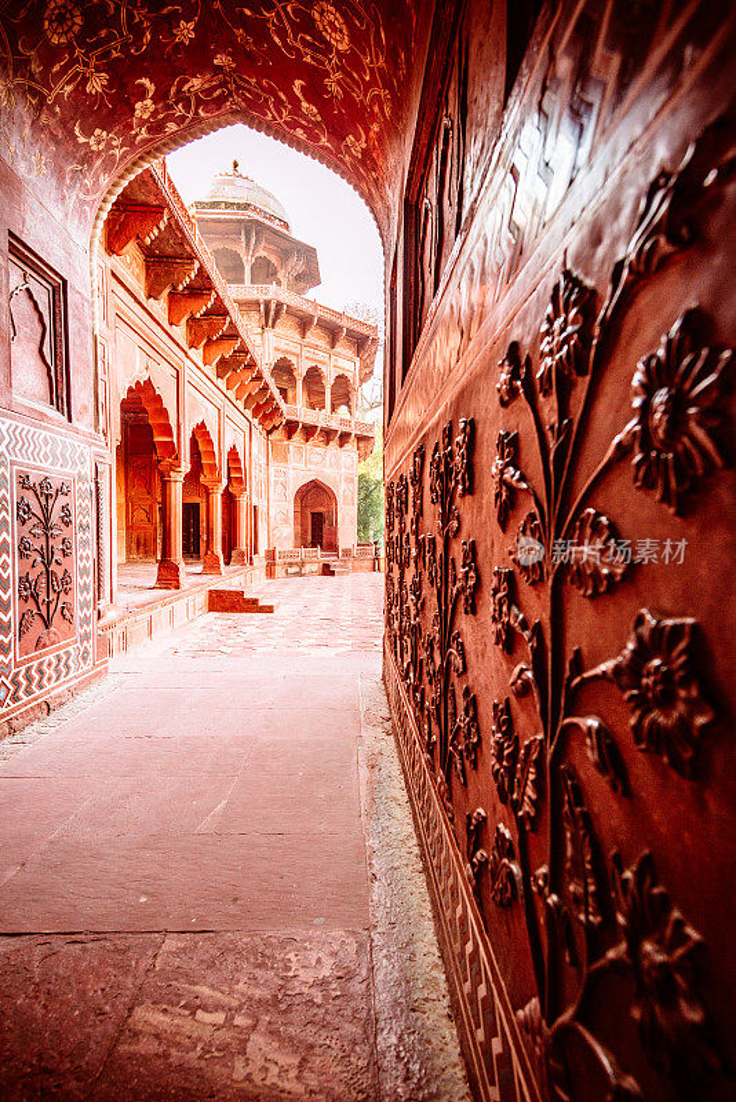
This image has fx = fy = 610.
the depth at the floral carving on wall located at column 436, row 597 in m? ~1.59 metres
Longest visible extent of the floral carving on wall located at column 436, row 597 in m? ~0.94 metres
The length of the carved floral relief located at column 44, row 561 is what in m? ~0.83 metres
